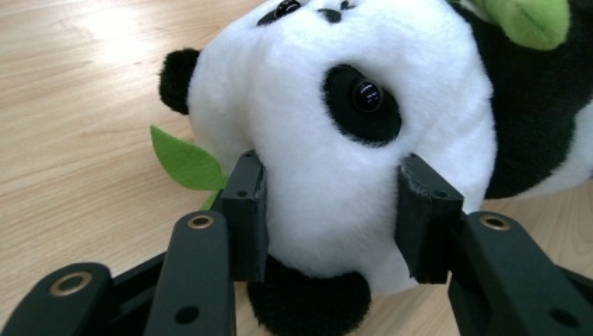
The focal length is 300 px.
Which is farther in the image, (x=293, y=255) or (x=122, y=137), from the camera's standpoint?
(x=122, y=137)

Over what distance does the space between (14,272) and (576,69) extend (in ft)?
0.73

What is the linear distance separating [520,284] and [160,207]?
0.482 ft

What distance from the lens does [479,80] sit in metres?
0.09

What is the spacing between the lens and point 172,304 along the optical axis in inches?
1.89

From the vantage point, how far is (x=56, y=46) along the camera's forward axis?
0.20m

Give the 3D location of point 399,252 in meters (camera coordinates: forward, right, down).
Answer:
(0.090, 0.031, 0.025)

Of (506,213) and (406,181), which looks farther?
(506,213)

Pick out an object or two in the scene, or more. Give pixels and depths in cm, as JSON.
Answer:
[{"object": "green felt leaf", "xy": [185, 161], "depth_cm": 12.8}]

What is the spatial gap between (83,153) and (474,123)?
0.18 m

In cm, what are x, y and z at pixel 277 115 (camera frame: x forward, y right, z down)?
(8.3, -0.5, -1.4)

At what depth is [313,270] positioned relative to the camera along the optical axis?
0.09m

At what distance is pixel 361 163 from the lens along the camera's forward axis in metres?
0.08

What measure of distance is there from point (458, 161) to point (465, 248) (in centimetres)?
3.6

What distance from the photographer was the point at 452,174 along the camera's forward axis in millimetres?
92

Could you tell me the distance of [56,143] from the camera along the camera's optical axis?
0.525 ft

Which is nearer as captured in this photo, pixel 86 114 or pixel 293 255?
pixel 293 255

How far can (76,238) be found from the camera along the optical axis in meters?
0.14
